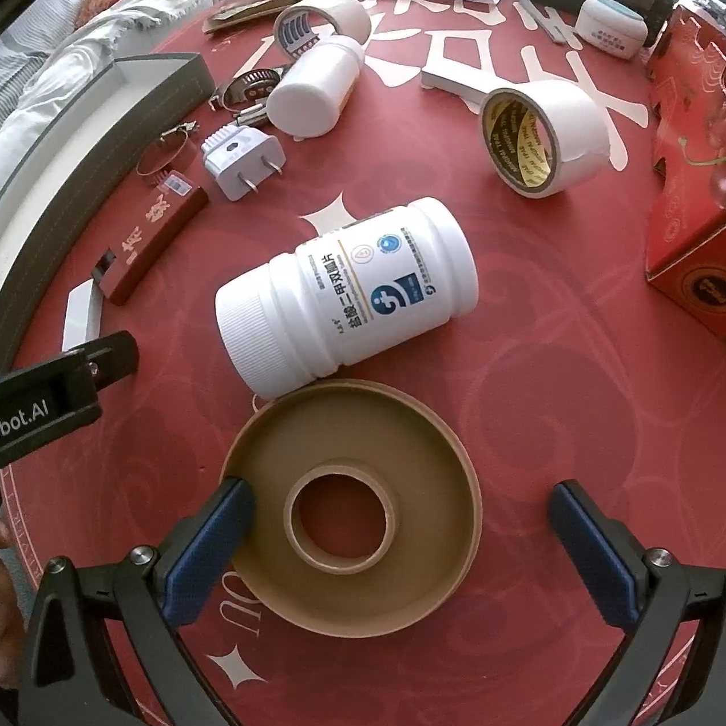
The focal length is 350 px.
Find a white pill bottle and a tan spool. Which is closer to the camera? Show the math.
White pill bottle: pixel (367, 286), depth ≈ 8.5 cm
Tan spool: pixel (373, 433), depth ≈ 10.9 cm
Comparison: 8.5 < 10.9
Answer: white pill bottle
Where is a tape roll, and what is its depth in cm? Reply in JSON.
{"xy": [532, 146], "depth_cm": 12.6}
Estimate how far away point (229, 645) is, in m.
0.101
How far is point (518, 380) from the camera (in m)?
0.117
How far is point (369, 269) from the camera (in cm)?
8.4
